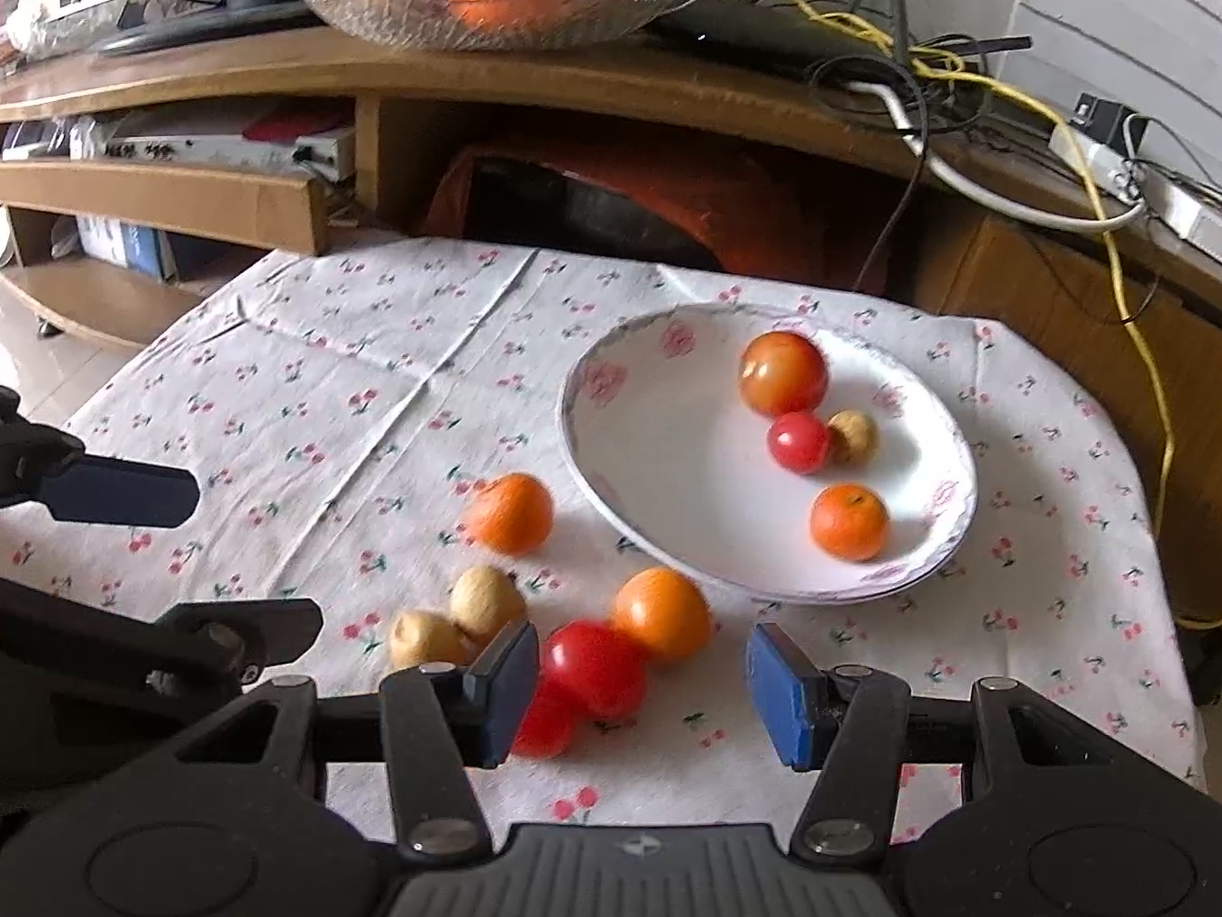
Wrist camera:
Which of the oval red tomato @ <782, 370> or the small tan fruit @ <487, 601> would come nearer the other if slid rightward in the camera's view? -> the small tan fruit
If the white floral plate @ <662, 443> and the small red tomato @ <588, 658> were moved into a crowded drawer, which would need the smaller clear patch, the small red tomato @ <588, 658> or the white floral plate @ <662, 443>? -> the small red tomato
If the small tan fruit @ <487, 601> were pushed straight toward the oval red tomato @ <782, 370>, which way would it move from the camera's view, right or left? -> right
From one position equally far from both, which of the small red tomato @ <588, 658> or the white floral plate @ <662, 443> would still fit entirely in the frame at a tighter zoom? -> the small red tomato
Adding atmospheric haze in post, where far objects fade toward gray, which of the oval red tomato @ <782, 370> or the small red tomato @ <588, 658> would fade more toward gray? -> the oval red tomato
